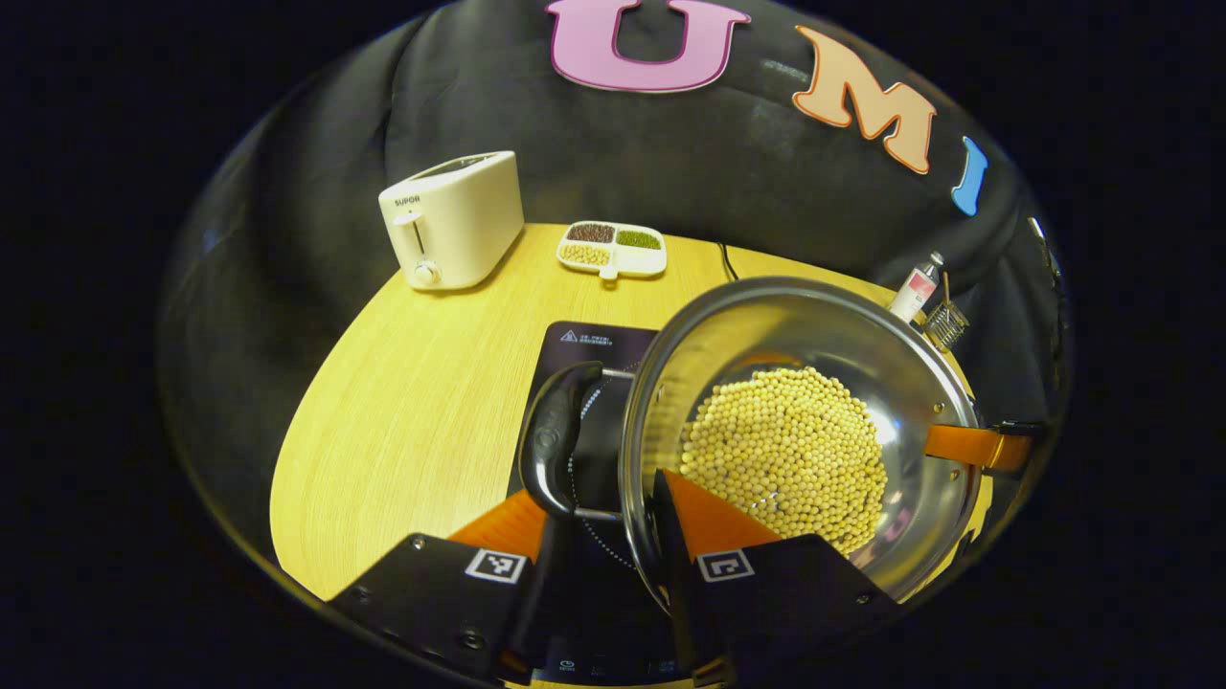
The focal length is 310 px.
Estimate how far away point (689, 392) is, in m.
0.187
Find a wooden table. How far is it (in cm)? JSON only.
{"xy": [421, 401], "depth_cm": 22.0}
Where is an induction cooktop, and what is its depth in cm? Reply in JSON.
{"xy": [594, 344], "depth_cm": 24.0}
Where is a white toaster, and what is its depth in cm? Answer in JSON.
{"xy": [455, 221], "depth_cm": 23.9}
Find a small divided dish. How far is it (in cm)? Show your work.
Position in the image: (613, 247)
Endpoints: (557, 246), (667, 257)
Span in pixels = sqrt((667 - 557)^2 + (257 - 246)^2) = 111 px
True span: about 14.4 cm
Depth = focal length * true span / span in pixels = 310 * 14.4 / 111 = 40.2 cm
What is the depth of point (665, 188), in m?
0.392
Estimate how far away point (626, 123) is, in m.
0.310
